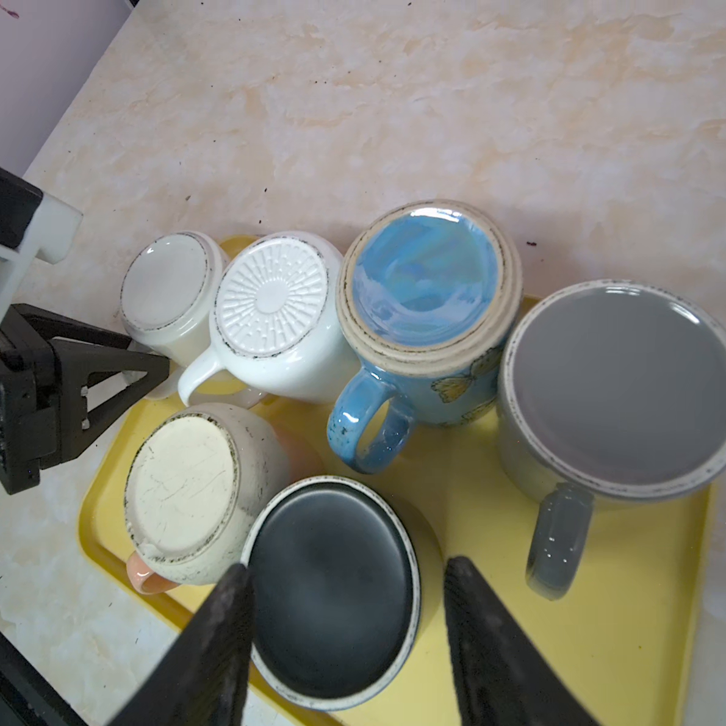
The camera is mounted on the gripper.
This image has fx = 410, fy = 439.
[request] If the upside-down black mug at (329, 603) slides right in the image, does the sideways gap between it and the grey mug at (620, 386) get smaller?
[reply] yes
[request] With y measured downward from the top of the image, whose center has the higher y number, the grey mug at (620, 386) or the upside-down black mug at (329, 603)?
[reply] the upside-down black mug
[request] Starting at the grey mug at (620, 386) in the picture, which direction, right or left, leads horizontally to the upside-down black mug at (329, 603)?
[reply] left
